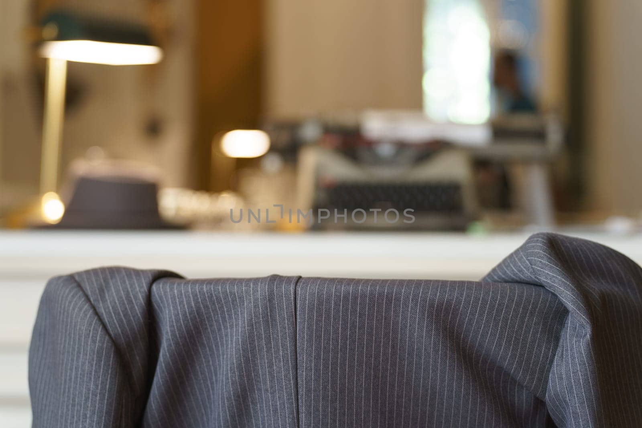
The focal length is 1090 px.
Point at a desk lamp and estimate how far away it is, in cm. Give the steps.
Position in the image: (79, 49)
Edges: (42, 216), (102, 20)
Apparent span = √((102 - 42)² + (216 - 20)²) = 205 px
Actual span ≈ 43.1 cm
Depth = focal length × actual span / apparent span = 1090 × 43.1 / 205 = 229.2 cm
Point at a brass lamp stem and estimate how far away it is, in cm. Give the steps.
Position in the image: (53, 123)
Edges: (47, 191), (56, 59)
Apparent span = √((56 - 47)² + (191 - 59)²) = 132 px
Actual span ≈ 27.4 cm
Depth = focal length × actual span / apparent span = 1090 × 27.4 / 132 = 226.3 cm
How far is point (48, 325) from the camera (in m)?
1.208
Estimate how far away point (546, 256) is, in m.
1.166
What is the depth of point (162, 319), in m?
1.186
